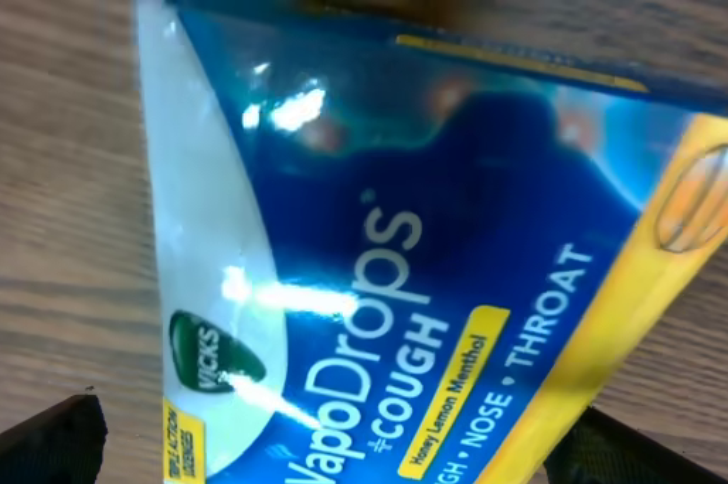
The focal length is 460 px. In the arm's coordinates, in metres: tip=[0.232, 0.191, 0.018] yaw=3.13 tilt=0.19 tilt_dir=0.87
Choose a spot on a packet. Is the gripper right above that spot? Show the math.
Packet: pixel (418, 269)
Spot straight below the gripper: (315, 421)
Error right in the image: about 0.016 m
Error up in the image: about 0.041 m
Image right, in the arm's axes = (cos(yaw), sin(yaw)) = (cos(3.13), sin(3.13)) = (-1.000, 0.012)
Image up, in the arm's axes = (-sin(yaw), cos(yaw)) = (-0.012, -1.000)
Move = error right * image right + error up * image up = 0.016 * (-1.000, 0.012) + 0.041 * (-0.012, -1.000) = (-0.016, -0.041) m
Target = tip + move = (0.232, 0.191) + (-0.016, -0.041) = (0.216, 0.150) m
Length of the move = sqrt((-0.016)^2 + (-0.041)^2) = 0.044 m
Lined up (within 0.02 m)? 0.044 >= 0.02, so no
